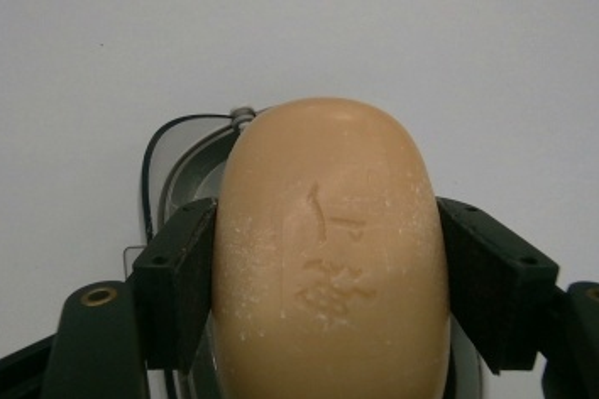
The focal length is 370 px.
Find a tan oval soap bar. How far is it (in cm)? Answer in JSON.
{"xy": [332, 327], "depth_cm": 7.0}
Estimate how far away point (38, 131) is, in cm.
19.3
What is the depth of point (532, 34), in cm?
24.3
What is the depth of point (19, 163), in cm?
18.4
